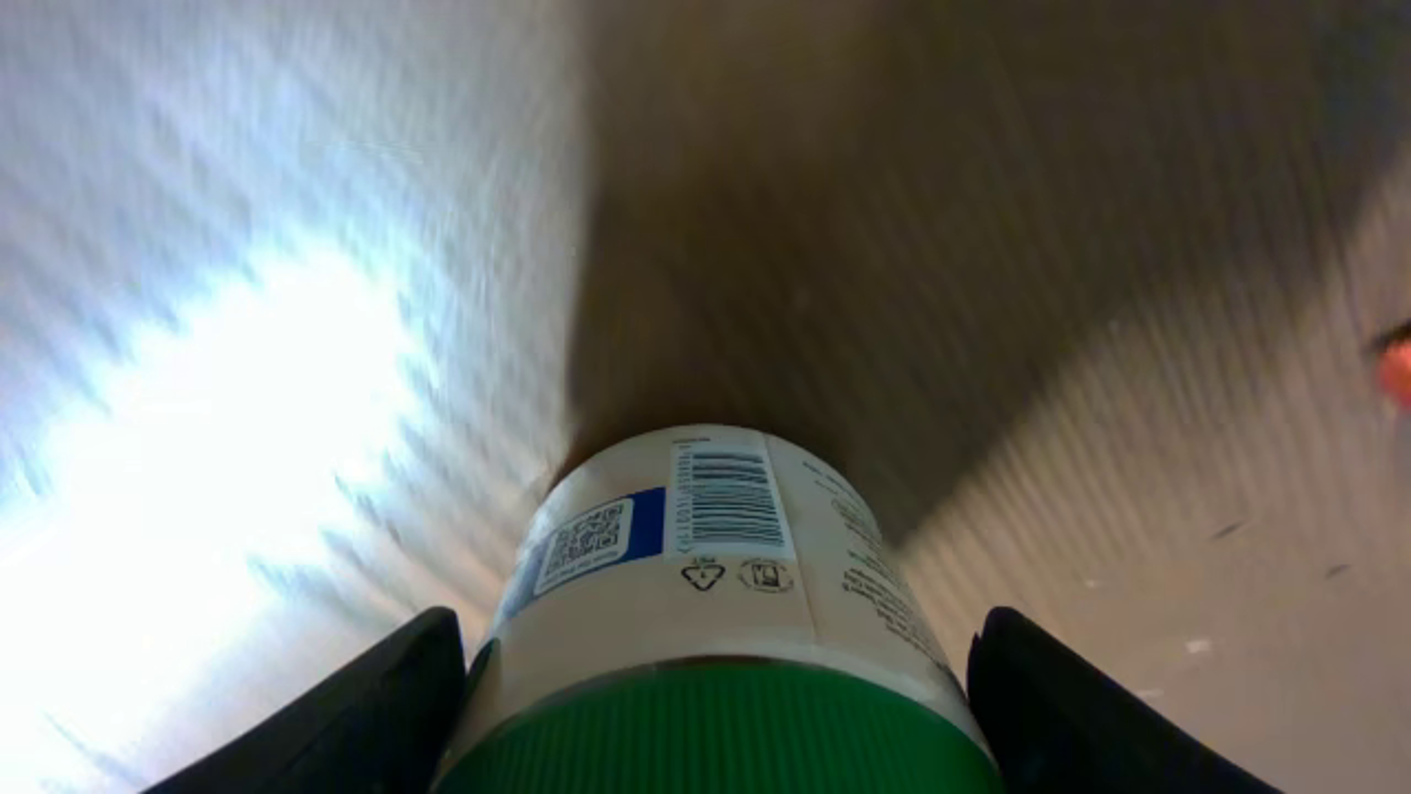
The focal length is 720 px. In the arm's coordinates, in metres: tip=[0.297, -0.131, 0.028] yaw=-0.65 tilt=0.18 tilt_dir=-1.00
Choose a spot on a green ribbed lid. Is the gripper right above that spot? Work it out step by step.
Green ribbed lid: at (746, 728)
Spot straight below the gripper: (667, 477)
Error right in the picture ≈ 0.000 m
Error up in the picture ≈ 0.024 m (as if seen from straight overhead; perspective puts the point's pixel below the landing spot)
Picture right, in the arm's axes = (cos(yaw), sin(yaw)) = (cos(-0.65), sin(-0.65)) = (0.796, -0.605)
Picture up, in the arm's axes = (-sin(yaw), cos(yaw)) = (0.605, 0.796)
Move = error right * picture right + error up * picture up = 0.000 * (0.796, -0.605) + 0.024 * (0.605, 0.796) = (0.015, 0.019) m
Goal = tip + move = (0.297, -0.131) + (0.015, 0.019) = (0.312, -0.112) m
Distance to move = sqrt(0.015^2 + 0.019^2) = 0.024 m
Lined up (within 0.02 m)? 0.024 >= 0.02, so no
